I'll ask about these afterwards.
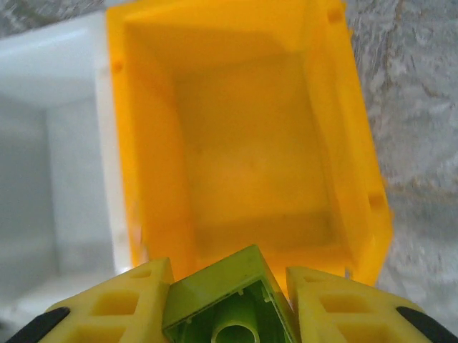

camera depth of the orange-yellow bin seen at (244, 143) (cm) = 20.8
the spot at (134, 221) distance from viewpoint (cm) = 13.8
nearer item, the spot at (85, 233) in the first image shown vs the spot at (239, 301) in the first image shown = spot at (239, 301) in the first image shown
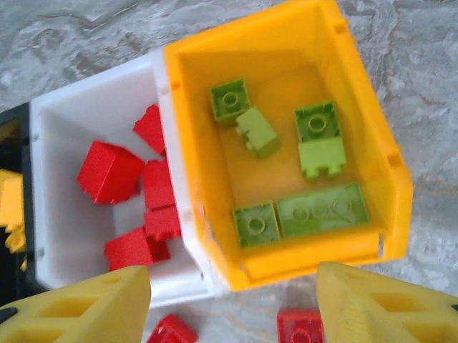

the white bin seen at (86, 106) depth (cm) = 23.2
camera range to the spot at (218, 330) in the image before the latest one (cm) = 7.3
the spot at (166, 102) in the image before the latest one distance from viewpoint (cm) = 19.5
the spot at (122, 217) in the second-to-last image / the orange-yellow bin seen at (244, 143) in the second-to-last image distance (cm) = 10.4
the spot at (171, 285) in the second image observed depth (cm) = 20.4
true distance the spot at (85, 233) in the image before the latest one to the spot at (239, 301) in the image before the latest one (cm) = 18.9
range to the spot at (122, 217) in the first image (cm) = 14.0
